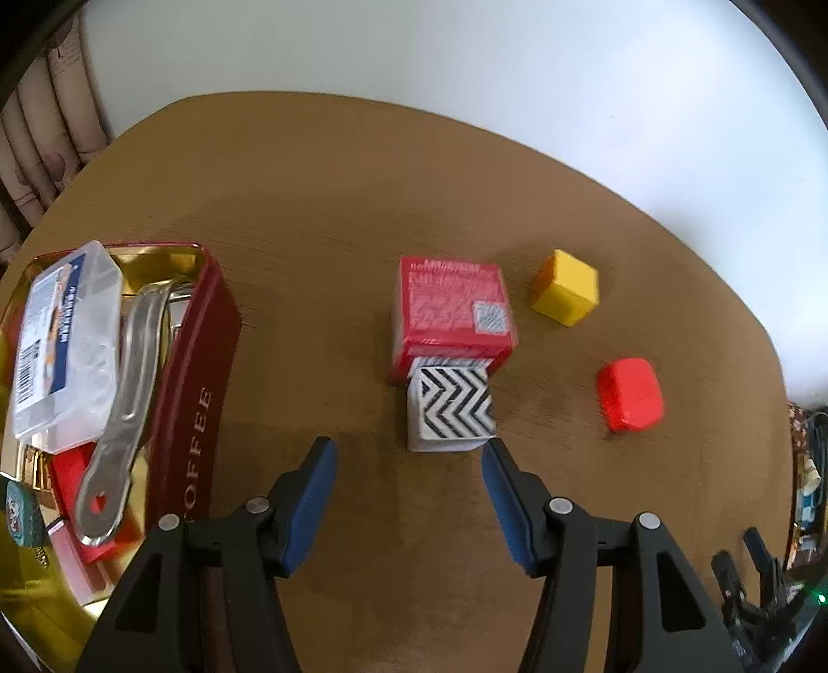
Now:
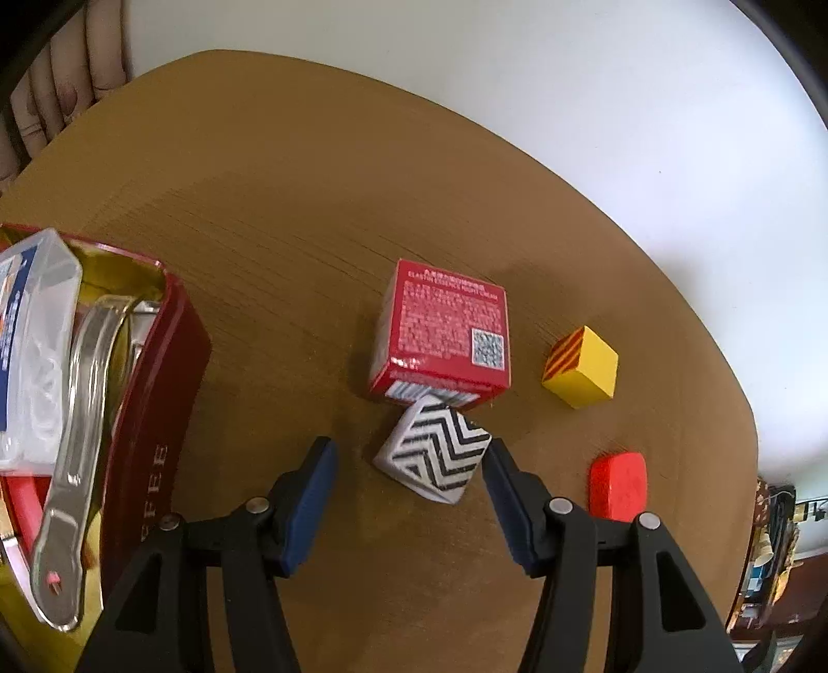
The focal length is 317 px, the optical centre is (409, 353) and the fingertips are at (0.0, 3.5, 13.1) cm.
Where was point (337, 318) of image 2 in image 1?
[350, 288]
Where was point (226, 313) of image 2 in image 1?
[251, 293]
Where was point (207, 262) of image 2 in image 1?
[231, 258]
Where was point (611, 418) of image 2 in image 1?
[609, 331]
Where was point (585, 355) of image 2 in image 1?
[561, 270]
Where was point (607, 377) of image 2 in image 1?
[588, 286]
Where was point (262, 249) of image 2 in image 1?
[276, 243]
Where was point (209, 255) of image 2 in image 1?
[231, 253]
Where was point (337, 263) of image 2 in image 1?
[343, 244]
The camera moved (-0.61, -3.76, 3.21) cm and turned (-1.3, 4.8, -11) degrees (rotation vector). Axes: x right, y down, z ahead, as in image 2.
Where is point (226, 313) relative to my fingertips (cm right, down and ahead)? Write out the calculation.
In image 1: (251, 293)
Lens distortion: too large to triangulate
Depth ≈ 13.7 cm
Right of the camera ≈ -9.0 cm
Down from the camera ≈ -2.0 cm
From the fingertips = (right, down, depth) − fingertips = (-9.0, -2.0, 13.7) − (0.0, 3.5, 13.1) = (-9.0, -5.5, 0.6) cm
If I closed now, would that point be between the fingertips? no
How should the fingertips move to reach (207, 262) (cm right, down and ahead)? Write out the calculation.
In image 1: (231, 258)
Lens distortion: too large to triangulate
Depth ≈ 14.1 cm
Right of the camera ≈ -10.9 cm
Down from the camera ≈ -4.9 cm
From the fingertips = (right, down, depth) − fingertips = (-10.9, -4.9, 14.1) − (0.0, 3.5, 13.1) = (-10.9, -8.4, 1.0) cm
If I closed now, would that point be between the fingertips? no
